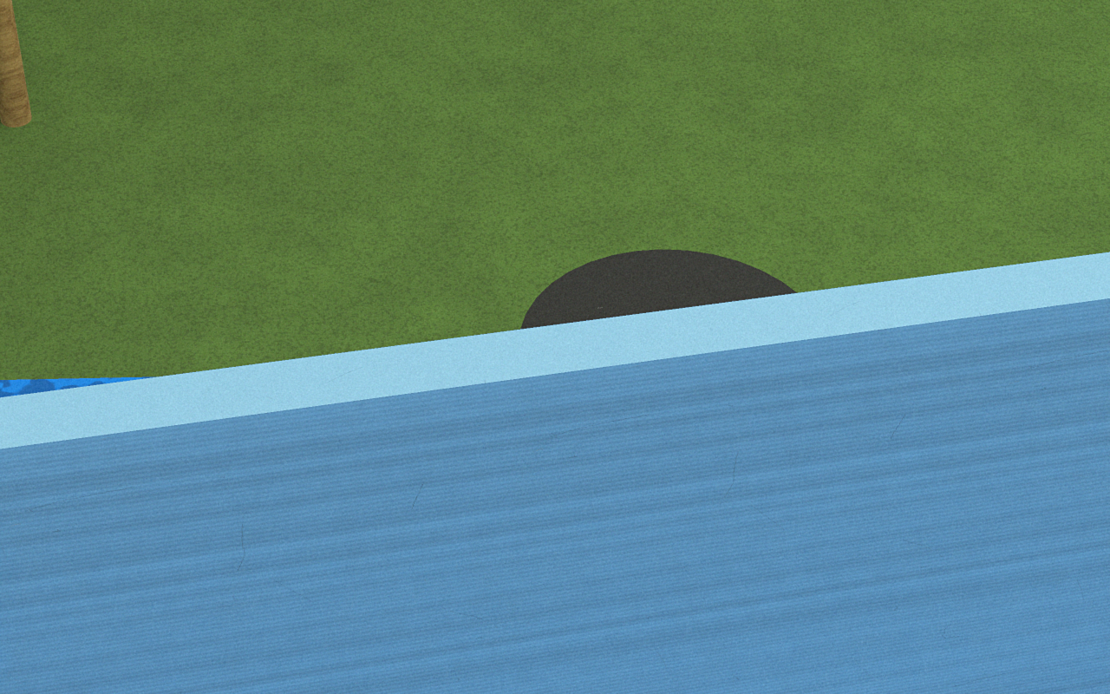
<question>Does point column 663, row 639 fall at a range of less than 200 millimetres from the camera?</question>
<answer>No.</answer>
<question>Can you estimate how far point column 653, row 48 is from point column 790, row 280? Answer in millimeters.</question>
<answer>roughly 375 millimetres</answer>
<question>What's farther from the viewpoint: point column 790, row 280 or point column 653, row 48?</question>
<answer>Probably point column 653, row 48.</answer>
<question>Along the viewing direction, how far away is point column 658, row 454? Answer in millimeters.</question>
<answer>Roughly 226 millimetres.</answer>
